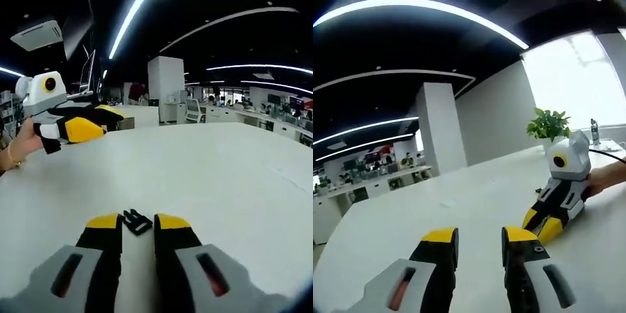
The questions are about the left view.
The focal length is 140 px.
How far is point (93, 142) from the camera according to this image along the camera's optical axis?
0.38m

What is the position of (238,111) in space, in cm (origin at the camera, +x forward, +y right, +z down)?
(229.9, 167.7, -87.8)

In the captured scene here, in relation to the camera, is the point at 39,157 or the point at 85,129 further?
the point at 39,157

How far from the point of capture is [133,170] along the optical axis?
223 millimetres

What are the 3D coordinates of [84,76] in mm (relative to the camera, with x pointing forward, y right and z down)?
(667, -434, -509)

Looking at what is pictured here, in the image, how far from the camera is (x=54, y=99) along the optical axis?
0.17 meters

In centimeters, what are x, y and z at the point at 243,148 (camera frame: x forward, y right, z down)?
(32.3, 24.3, -2.1)

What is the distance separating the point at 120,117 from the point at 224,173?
0.19 metres

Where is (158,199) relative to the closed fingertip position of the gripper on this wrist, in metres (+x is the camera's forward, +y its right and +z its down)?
(0.030, 0.007, -0.002)

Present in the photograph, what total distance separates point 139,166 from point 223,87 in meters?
6.05

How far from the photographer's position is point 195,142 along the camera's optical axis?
1.182 feet

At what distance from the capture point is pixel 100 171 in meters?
0.22

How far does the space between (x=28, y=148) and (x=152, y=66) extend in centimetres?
552.5

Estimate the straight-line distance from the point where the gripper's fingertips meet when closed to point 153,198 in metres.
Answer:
0.03

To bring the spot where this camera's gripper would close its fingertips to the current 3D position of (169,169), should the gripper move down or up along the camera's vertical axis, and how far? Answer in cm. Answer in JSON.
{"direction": "up", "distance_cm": 3.3}

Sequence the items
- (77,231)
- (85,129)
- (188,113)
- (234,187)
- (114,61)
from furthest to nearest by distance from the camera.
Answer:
1. (114,61)
2. (188,113)
3. (234,187)
4. (85,129)
5. (77,231)

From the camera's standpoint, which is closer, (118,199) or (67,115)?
(118,199)

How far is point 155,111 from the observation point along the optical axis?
80.52 inches

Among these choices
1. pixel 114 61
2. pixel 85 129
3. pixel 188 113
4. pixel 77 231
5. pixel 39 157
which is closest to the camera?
pixel 77 231

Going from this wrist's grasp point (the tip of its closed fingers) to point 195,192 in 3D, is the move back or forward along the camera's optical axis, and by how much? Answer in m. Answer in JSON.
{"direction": "forward", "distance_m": 0.040}

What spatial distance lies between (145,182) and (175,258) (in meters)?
0.14

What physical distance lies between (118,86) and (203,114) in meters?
3.76

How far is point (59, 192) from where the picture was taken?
0.16 m

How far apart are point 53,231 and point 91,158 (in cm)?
19.2

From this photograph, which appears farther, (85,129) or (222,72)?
(222,72)

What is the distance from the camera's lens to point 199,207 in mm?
145

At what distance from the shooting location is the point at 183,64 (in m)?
4.70
